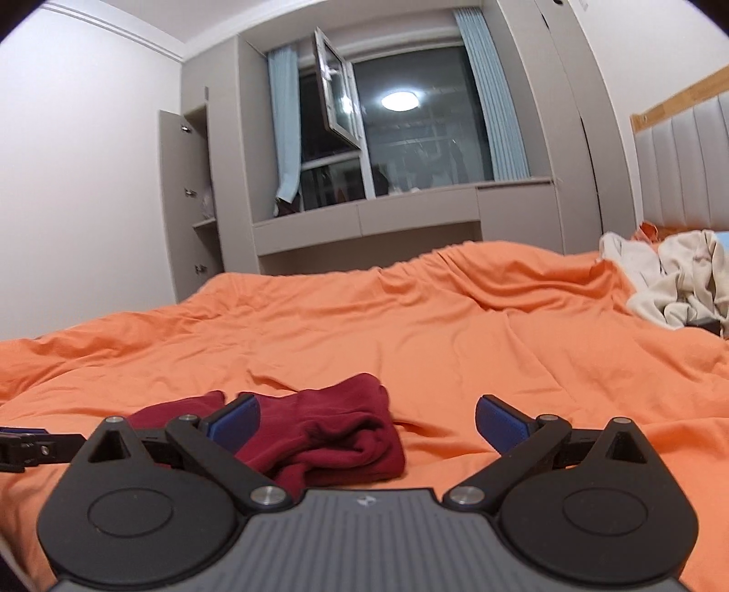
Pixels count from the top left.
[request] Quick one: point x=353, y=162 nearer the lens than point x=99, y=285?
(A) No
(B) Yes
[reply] A
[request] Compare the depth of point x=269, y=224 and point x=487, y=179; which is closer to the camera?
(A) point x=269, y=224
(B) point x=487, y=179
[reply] A
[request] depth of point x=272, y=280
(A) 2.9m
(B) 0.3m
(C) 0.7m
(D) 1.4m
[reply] D
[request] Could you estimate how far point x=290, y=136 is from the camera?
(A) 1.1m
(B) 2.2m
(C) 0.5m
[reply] B
